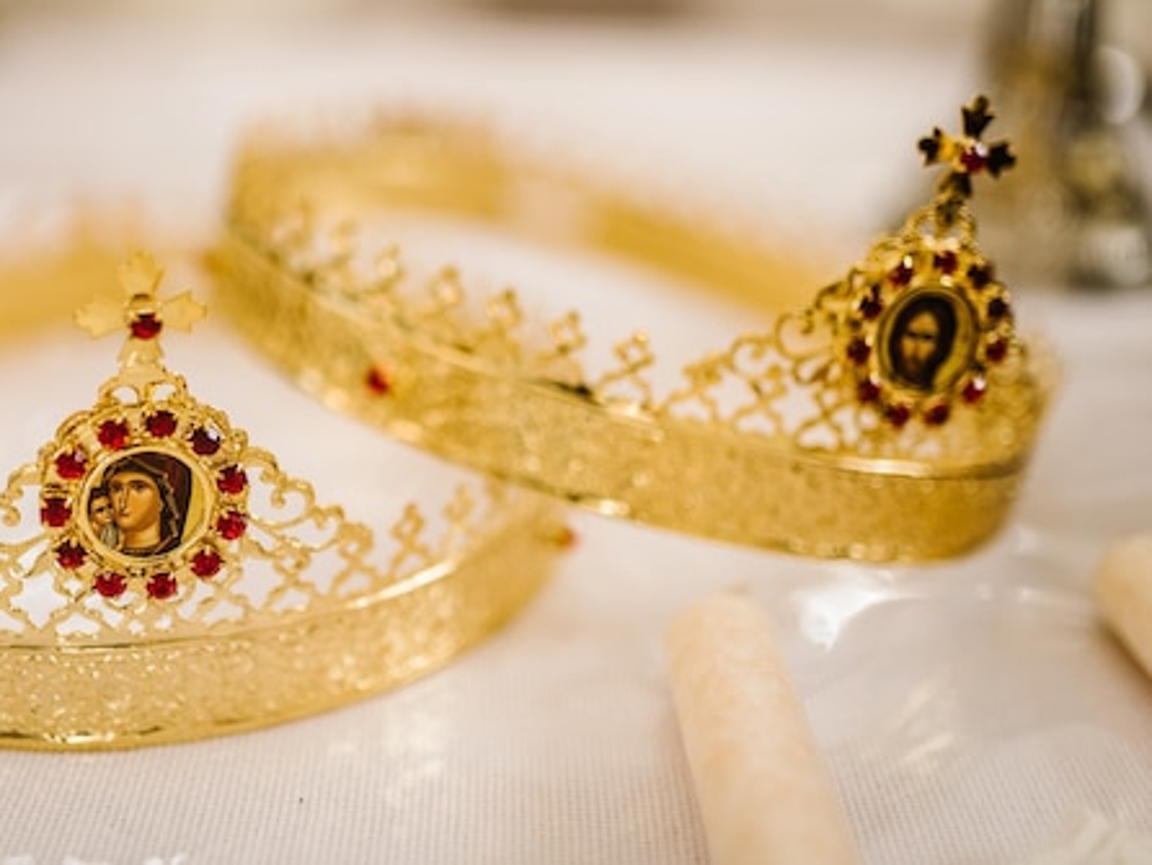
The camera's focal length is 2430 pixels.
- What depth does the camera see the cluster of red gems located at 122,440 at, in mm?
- Approximately 452mm.
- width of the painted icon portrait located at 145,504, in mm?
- About 22mm.
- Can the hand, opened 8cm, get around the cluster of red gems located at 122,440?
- Yep
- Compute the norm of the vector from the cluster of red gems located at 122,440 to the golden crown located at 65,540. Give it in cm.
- My estimate is 2.2cm.
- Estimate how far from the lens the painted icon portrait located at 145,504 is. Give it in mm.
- The depth is 457mm.
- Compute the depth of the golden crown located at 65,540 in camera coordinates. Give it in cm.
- Close to 45.6cm.
